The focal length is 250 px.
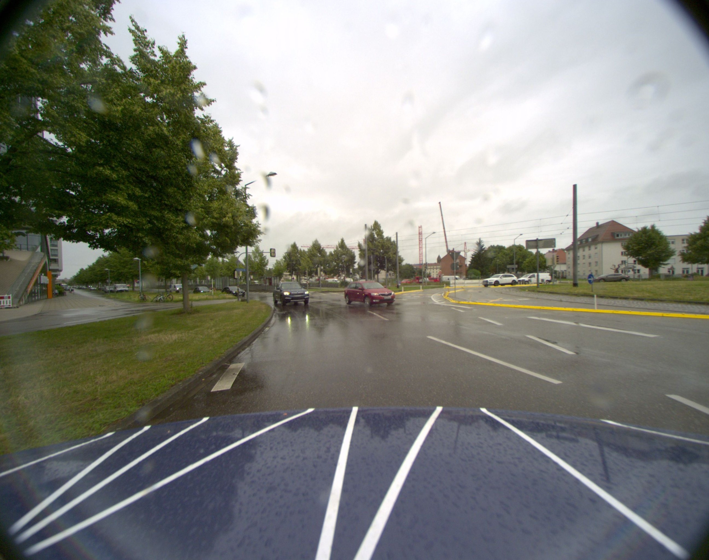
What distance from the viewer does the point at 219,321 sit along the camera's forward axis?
35.6 ft

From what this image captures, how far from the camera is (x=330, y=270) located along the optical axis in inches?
2593

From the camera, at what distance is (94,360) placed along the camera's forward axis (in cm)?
582

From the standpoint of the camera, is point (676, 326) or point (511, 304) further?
point (511, 304)

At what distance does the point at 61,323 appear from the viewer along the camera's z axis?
12.3 metres

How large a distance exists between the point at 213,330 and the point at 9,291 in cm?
2937

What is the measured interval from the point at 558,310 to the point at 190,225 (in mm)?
13871

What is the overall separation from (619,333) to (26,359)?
1470 cm

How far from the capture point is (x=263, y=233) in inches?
535

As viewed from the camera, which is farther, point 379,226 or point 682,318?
point 379,226

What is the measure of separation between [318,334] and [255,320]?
4021 millimetres

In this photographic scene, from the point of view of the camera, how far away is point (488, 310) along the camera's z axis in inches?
420

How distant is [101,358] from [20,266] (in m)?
38.2

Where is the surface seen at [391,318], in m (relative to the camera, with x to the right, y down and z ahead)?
(1.41, 1.41, 9.88)

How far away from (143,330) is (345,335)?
866 cm

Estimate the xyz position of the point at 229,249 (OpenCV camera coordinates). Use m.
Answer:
(-7.99, -2.11, 15.71)

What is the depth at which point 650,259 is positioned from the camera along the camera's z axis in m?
52.6

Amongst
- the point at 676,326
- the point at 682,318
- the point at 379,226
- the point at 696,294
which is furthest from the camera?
the point at 379,226

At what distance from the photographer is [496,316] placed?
931 centimetres

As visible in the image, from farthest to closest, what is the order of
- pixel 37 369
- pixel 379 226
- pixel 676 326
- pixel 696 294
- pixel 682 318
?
pixel 379 226 → pixel 696 294 → pixel 682 318 → pixel 676 326 → pixel 37 369

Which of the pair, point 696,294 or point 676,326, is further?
point 696,294

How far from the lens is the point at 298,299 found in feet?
55.3

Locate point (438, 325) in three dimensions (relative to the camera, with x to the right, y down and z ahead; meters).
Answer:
(2.70, 1.39, 8.18)
